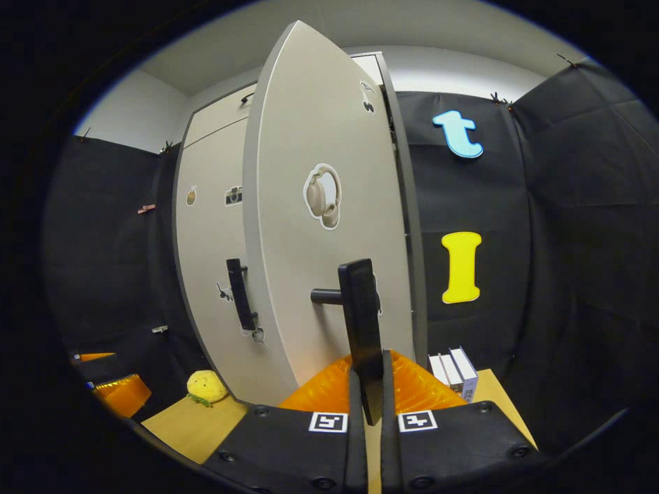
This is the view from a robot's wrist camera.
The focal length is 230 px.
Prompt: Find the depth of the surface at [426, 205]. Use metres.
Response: It's roughly 0.652 m from the lens.

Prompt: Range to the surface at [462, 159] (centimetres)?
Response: The surface at [462, 159] sits about 61.3 cm away.

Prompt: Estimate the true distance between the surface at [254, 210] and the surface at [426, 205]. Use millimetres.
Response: Straight line: 649 mm.

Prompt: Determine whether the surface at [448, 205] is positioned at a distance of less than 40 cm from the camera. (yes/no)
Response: No.

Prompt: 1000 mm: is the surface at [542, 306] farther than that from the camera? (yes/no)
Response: No.

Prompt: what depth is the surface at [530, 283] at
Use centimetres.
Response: Approximately 54.7 cm.

